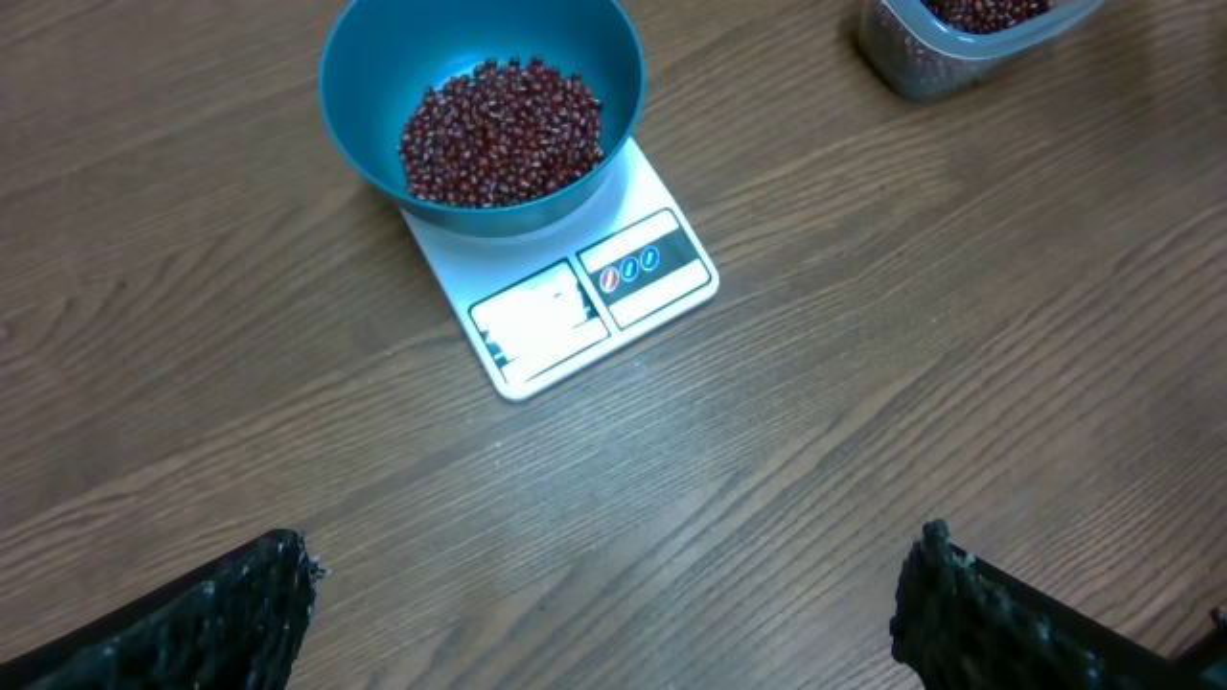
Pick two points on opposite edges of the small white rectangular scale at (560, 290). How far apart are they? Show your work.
Actual size: about 15.2 cm
Edge pixels: (456, 311), (672, 196)
Size in the image = sqrt((672 - 456)^2 + (311 - 196)^2) = 245 px
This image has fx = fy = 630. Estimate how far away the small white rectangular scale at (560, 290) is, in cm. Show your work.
Depth = focal length * actual size / size in the image = 630 * 15.2 / 245 = 39.1 cm
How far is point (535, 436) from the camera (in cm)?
36.7
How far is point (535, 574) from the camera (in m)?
0.344
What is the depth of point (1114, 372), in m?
0.395
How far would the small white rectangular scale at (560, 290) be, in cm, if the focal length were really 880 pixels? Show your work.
Depth = focal length * actual size / size in the image = 880 * 15.2 / 245 = 54.6 cm
